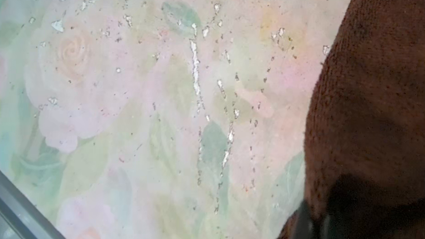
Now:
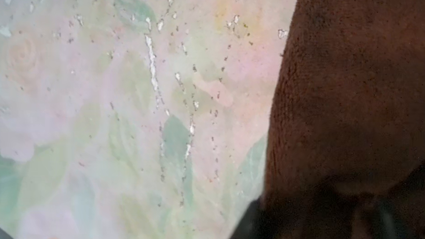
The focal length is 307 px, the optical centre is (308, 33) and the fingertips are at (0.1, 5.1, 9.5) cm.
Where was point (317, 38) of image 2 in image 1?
[355, 48]
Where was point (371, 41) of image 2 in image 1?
[411, 62]
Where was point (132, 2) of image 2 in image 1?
[180, 7]
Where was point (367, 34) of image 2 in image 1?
[408, 54]
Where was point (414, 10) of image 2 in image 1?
out of view
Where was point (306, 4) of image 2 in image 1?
[350, 15]
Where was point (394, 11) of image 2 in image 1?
out of view
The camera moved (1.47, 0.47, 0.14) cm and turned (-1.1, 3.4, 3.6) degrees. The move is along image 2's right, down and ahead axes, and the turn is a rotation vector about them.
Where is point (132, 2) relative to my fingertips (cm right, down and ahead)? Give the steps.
Same point in image 1: (180, 7)
Lens distortion: small
Without the rotation = (180, 7) rotated by (1.1, -3.4, -3.6) degrees = (156, 9)
Shift in x = 156 - 132 = 24 px
Pixels from centre = 156 - 308 = -152 px
Depth = (focal length * move right - pixels from centre * move ahead) / shift = (307 * 1.47 - (-152) * 0.14) / 24 = (451.29 - (-21.28)) / 24 = 472.57 / 24 = 19.7 cm
Right of the camera = (x - centre x) * depth / focal length = (132 - 308) * 19.7 / 307 = -11.3 cm
Down from the camera = (y - centre y) * depth / focal length = (2 - 33) * 19.7 / 307 = -2.0 cm
From the fingertips = (right, down, depth) - fingertips = (-11.3, -2.0, 19.7) - (0.1, 5.1, 9.5) = (-11.4, -7.1, 10.2) cm
Between the fingers? no
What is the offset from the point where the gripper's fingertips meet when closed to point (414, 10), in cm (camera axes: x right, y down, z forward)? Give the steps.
Same point in image 1: out of view, so can't triangulate
Estimated depth ≈ 12.5 cm
Right of the camera = (x - centre x) * depth / focal length = (414 - 308) * 12.5 / 307 = 4.3 cm
Down from the camera = (y - centre y) * depth / focal length = (10 - 33) * 12.5 / 307 = -0.9 cm
From the fingertips = (right, down, depth) - fingertips = (4.3, -0.9, 12.5) - (0.1, 5.1, 9.5) = (4.2, -6.0, 3.0) cm
Between the fingers? no
